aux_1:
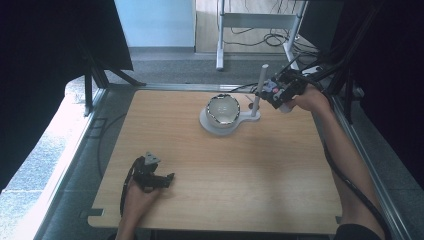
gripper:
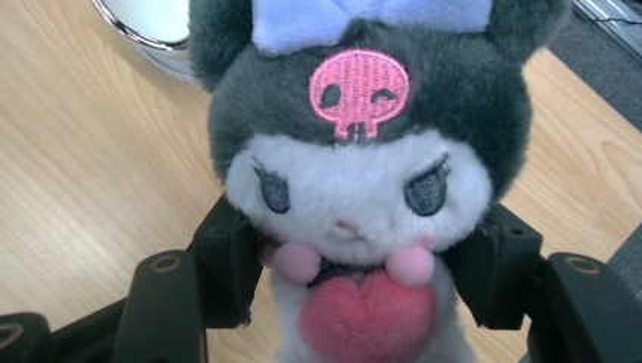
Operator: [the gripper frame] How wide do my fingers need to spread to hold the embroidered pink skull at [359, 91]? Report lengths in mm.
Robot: 16mm
